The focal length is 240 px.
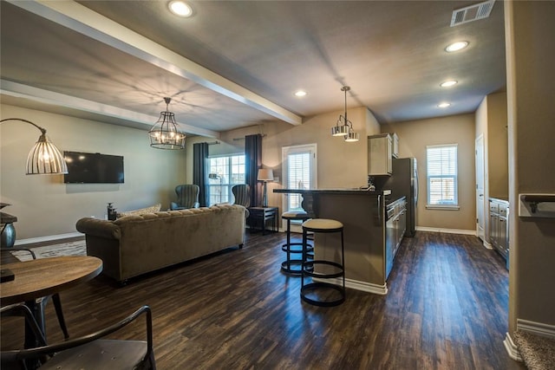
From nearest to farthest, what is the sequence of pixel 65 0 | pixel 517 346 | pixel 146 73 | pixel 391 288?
pixel 517 346 < pixel 65 0 < pixel 391 288 < pixel 146 73

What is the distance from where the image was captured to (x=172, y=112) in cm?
544

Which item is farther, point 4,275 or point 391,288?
point 391,288

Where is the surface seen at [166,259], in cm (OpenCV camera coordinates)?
(-153, 103, 335)

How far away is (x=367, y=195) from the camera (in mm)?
2650

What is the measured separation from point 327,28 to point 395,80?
1789 millimetres

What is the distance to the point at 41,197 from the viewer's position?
5.28 metres

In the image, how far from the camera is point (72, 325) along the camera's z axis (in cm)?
215

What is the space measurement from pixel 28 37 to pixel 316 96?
3886mm

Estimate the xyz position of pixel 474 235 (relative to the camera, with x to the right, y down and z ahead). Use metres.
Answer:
(4.40, 1.12, 5.42)

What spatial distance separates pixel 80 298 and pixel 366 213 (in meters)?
3.30

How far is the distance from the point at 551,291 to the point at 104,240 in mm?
4245

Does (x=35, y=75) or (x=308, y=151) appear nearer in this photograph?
(x=35, y=75)

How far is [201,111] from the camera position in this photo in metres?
5.41

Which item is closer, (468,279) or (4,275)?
(4,275)

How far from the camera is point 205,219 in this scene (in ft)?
12.6

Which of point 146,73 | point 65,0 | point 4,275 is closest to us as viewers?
point 4,275

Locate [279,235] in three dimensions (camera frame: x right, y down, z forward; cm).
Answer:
(5, 119, 578)

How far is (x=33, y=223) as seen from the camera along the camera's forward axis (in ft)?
16.9

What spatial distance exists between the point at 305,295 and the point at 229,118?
4.62m

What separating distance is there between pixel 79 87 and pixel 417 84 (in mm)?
5547

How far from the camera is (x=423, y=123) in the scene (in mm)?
6020

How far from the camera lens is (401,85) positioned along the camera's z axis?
3.94 meters
